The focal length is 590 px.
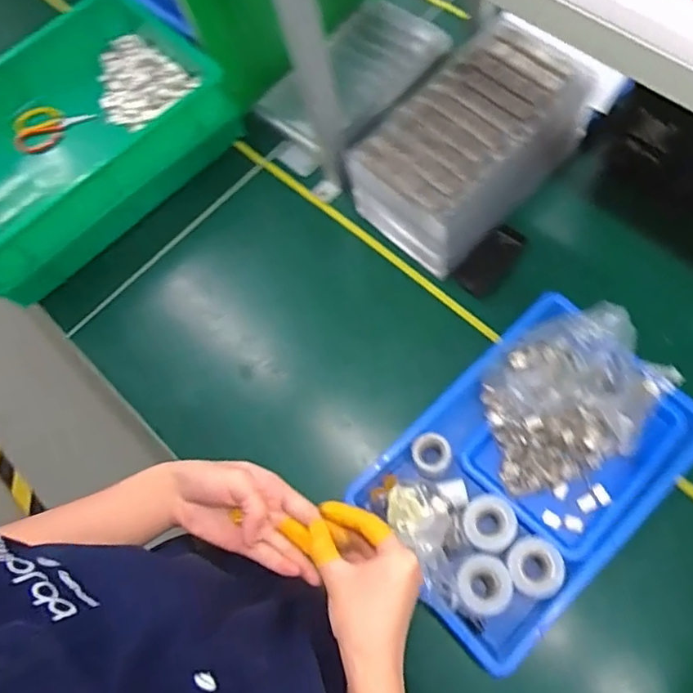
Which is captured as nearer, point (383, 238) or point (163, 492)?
point (163, 492)

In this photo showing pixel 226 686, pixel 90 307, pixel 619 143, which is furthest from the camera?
pixel 90 307

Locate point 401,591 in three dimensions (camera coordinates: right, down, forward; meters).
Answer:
(0.040, 0.174, 0.423)

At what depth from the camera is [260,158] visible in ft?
3.144

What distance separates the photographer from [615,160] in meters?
0.793

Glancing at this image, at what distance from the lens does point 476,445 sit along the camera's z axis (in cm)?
72.0

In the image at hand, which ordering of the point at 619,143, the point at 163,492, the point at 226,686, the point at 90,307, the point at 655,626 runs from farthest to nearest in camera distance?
the point at 90,307 > the point at 619,143 > the point at 655,626 > the point at 163,492 > the point at 226,686

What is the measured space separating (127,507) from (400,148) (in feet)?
1.666

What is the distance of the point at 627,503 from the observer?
0.644m

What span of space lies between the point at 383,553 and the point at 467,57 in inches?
24.81

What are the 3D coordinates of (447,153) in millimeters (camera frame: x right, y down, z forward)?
(128, -244, 723)

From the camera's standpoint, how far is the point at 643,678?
26.39 inches

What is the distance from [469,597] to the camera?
614 millimetres

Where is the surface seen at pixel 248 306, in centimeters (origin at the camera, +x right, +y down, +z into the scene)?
(-14.0, -5.9, 84.9)

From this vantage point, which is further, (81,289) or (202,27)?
(81,289)

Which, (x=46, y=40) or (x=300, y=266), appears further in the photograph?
(x=46, y=40)

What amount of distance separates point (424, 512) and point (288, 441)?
0.269m

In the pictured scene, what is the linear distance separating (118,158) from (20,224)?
157 mm

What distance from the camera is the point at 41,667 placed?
8.30 inches

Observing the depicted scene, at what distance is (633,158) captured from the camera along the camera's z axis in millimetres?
775

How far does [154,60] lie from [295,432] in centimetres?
63.6

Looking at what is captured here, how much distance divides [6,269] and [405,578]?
2.213ft

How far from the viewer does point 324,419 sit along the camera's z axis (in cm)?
82.2
